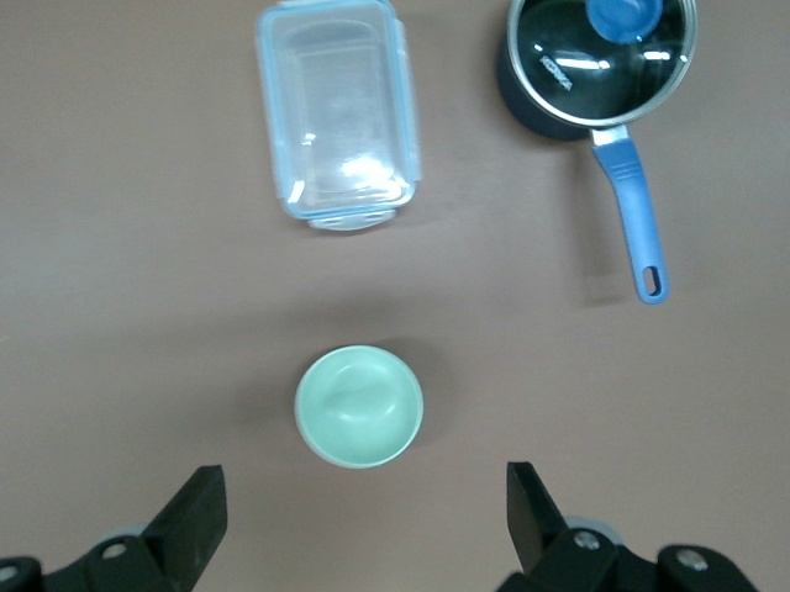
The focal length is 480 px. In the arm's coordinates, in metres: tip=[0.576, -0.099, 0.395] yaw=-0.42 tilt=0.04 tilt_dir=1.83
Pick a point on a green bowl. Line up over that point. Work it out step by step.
Green bowl: at (361, 406)
Where the gripper would land: (393, 320)
Error right in the picture ~ -0.039 m
Error up in the picture ~ -0.097 m
Picture right, in the arm's axes = (cos(yaw), sin(yaw)) = (cos(-0.42), sin(-0.42)) = (0.913, -0.408)
Picture up, in the arm's axes = (-sin(yaw), cos(yaw)) = (0.408, 0.913)
Move = error right * picture right + error up * picture up = -0.039 * (0.913, -0.408) + (-0.097) * (0.408, 0.913) = (-0.075, -0.073) m
Goal = tip + move = (0.576, -0.099) + (-0.075, -0.073) = (0.501, -0.172) m
Length of the move = sqrt((-0.075)**2 + (-0.073)**2) = 0.105 m
Lined up already (within 0.02 m)? 0.105 >= 0.02, so no
